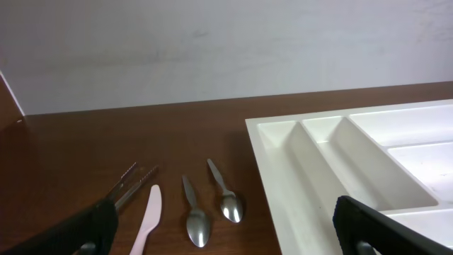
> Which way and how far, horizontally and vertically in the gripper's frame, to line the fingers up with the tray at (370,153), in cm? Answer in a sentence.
In the gripper's frame, pointing the fingers straight at the tray at (370,153) calls for a shift of 20.9 centimetres to the right and 10.7 centimetres down.
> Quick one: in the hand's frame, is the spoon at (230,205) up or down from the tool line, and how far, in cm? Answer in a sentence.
The gripper's vertical error to the spoon at (230,205), expressed in its own frame, is 14.9 centimetres down.
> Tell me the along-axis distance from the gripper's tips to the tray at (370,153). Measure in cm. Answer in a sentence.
That'd be 21.2 centimetres.
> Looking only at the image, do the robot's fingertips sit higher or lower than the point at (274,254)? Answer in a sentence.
In the image, the robot's fingertips appear higher than the point at (274,254).
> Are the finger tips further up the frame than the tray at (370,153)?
No.
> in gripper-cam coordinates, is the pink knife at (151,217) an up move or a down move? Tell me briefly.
Down, toward the pink knife at (151,217).
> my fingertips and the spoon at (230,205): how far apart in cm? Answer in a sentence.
It's 21.3 centimetres.
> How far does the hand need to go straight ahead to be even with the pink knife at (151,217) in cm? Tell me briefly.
14.9 centimetres ahead.
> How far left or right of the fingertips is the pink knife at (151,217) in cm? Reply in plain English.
9.9 centimetres to the left to line up with the pink knife at (151,217).
